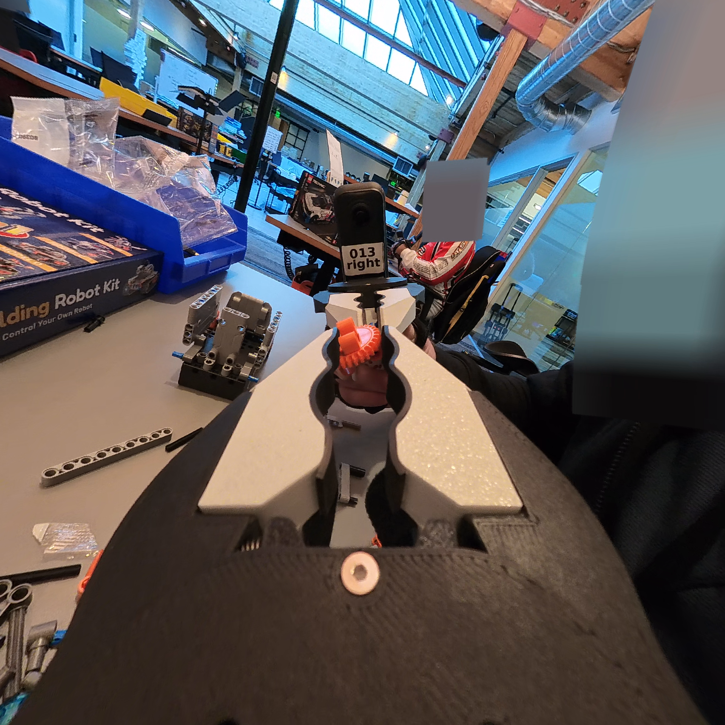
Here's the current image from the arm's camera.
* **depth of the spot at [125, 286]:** 32.5 cm
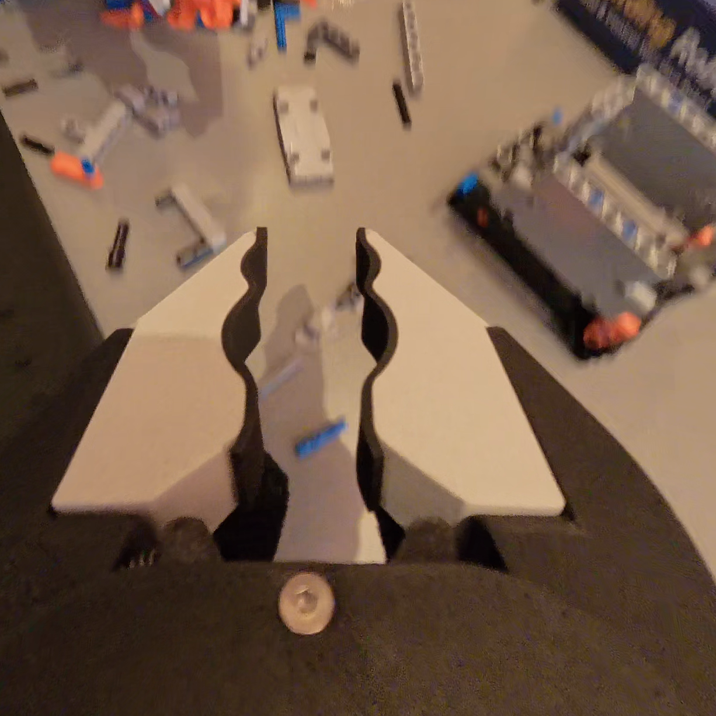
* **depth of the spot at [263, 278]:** 12.4 cm
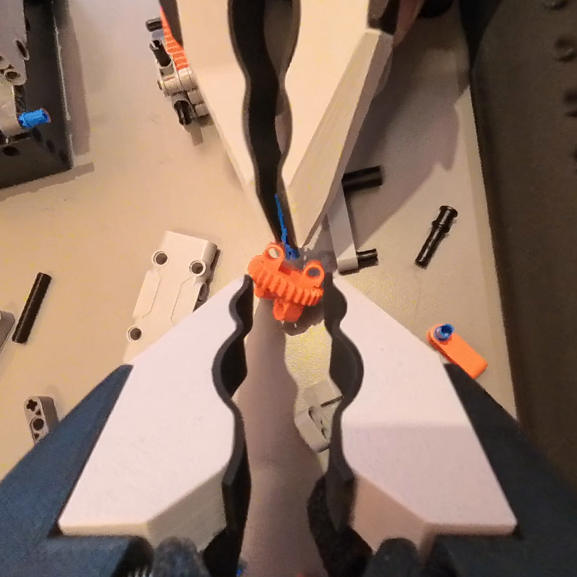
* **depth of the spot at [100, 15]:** 21.8 cm
